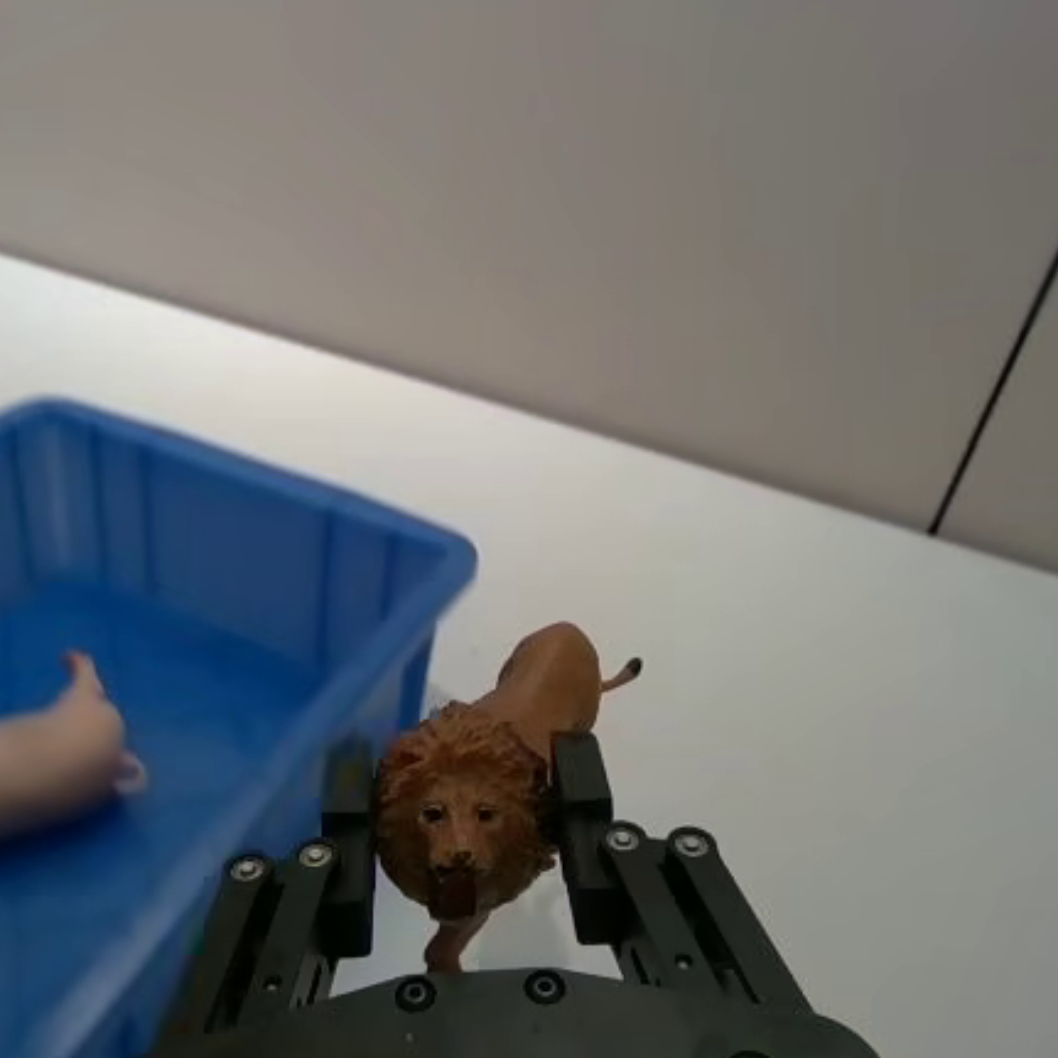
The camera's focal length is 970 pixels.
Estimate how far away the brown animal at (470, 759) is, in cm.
15.7
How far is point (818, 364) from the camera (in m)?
0.490
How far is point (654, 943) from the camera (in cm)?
12.3
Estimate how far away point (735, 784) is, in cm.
33.3
